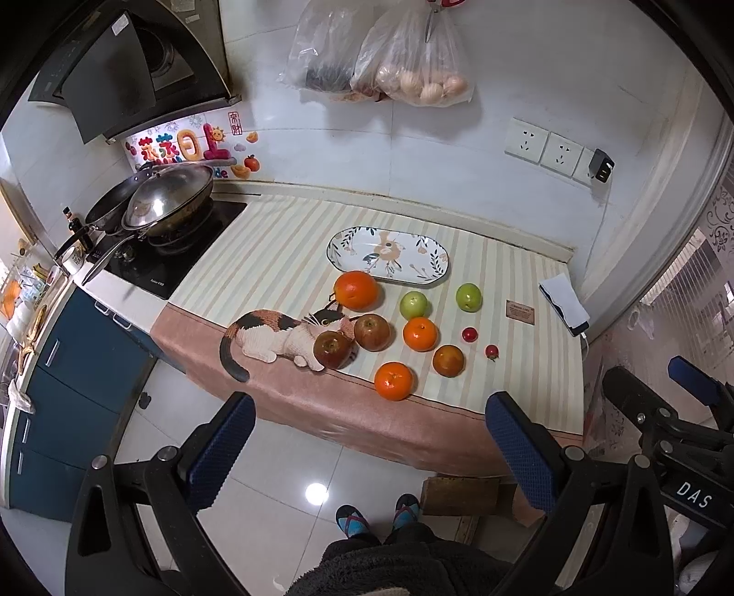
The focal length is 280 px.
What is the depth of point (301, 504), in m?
0.95
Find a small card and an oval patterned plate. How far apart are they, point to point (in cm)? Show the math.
Small card: pixel (523, 313), depth ≈ 56.4 cm
Oval patterned plate: pixel (391, 255), depth ≈ 64.7 cm
Offset in the image plane ≈ 32.4 cm
Depth offset = 64.7 - 56.4 = 8.3 cm
Straight-line distance = sqrt(offset in the image plane^2 + depth offset^2) = sqrt(32.4^2 + 8.3^2) = 33.4 cm
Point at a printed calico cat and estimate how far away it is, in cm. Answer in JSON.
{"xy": [266, 336], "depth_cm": 53.0}
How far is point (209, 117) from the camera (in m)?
0.61
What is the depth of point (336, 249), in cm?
64.3
